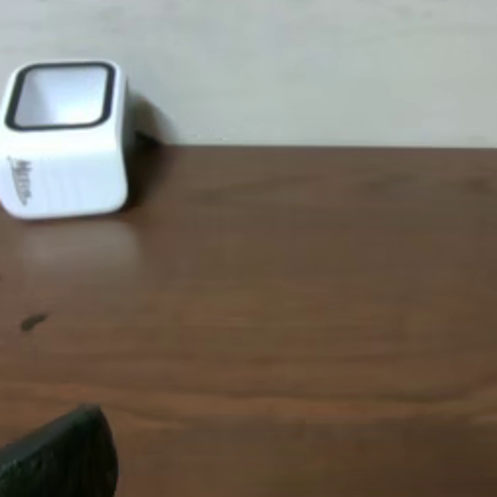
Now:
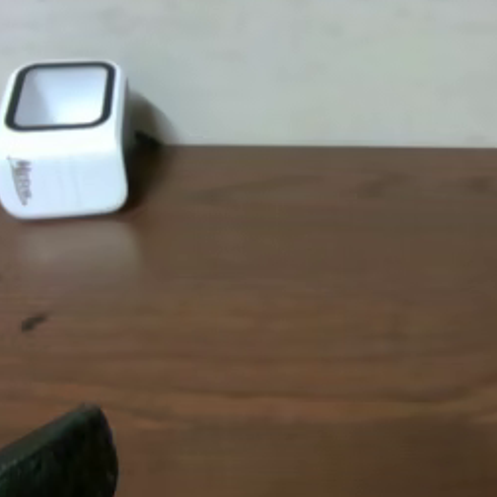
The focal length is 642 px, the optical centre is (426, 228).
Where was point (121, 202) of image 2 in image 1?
[121, 202]
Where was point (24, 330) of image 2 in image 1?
[24, 330]
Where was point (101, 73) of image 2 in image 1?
[101, 73]
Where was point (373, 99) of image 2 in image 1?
[373, 99]
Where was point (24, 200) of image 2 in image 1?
[24, 200]
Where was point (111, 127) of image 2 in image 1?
[111, 127]
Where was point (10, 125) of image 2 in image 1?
[10, 125]
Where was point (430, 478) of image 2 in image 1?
[431, 478]
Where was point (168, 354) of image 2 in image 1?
[169, 354]
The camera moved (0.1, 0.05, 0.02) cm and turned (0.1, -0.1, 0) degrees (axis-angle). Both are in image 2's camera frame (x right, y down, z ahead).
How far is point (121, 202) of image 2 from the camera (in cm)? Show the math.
Same point in image 1: (121, 202)
Lens distortion: small
With the camera's turn undone = (121, 202) rotated by (-0.1, 0.1, 0) degrees = (122, 203)
Shift in x = 122 - 121 = 1 px, too small to triangulate
Depth by eye ≈ 47.9 cm
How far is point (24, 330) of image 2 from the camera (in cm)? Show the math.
Same point in image 1: (24, 330)
Lens distortion: small
With the camera's turn undone = (24, 330) rotated by (-0.1, 0.1, 0) degrees = (25, 331)
Shift in x = 25 - 24 = 1 px, too small to triangulate
Depth by eye ≈ 36.5 cm
